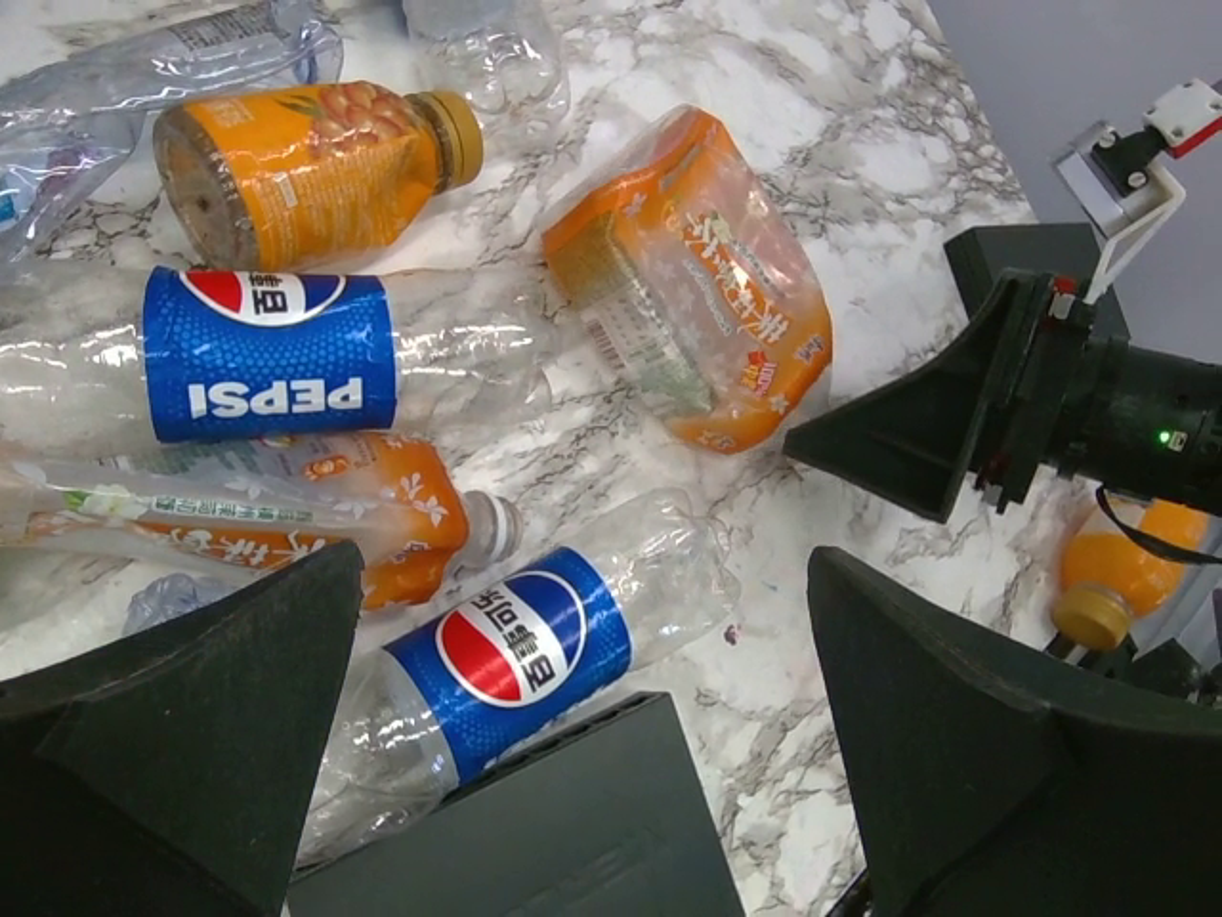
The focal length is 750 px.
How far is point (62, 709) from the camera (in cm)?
7.0
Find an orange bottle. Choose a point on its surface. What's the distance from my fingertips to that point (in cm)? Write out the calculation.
Where the fingertips would meet: pixel (583, 563), depth ≈ 14.9 cm
Orange bottle: pixel (287, 180), depth ≈ 25.3 cm
Forward = object depth - fingertip depth = 25.3 - 14.9 = 10.4 cm
Right of the fingertips ≈ -10.6 cm
Down from the fingertips ≈ -11.7 cm
Total distance = √(forward² + right² + down²) = √(10.4² + (-10.6)² + (-11.7)²) = 18.9 cm
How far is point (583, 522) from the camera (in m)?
0.34
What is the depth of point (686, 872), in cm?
30.4
